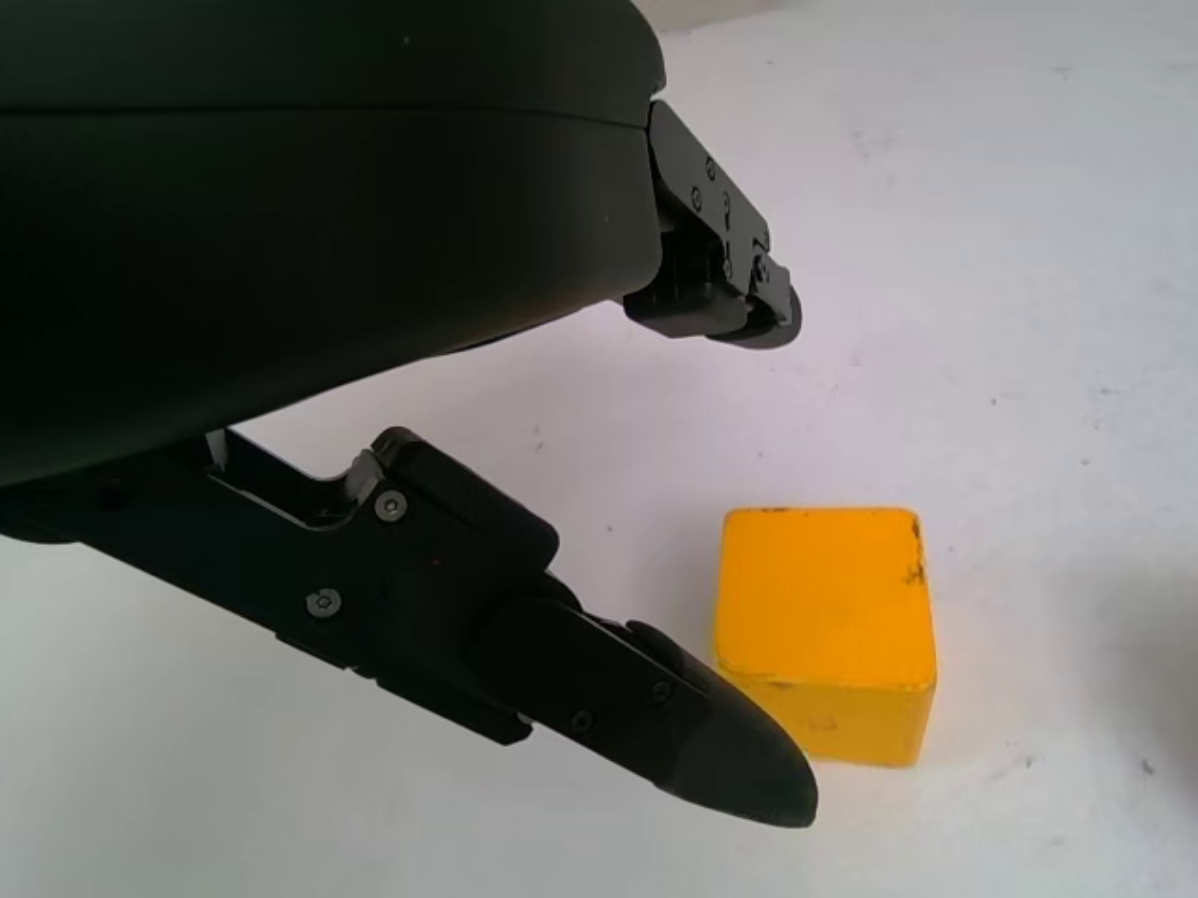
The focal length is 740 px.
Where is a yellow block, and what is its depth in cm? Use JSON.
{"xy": [826, 640], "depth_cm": 15.0}
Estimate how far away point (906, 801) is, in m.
0.172
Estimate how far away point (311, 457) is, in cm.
28.9
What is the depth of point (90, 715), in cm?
24.0
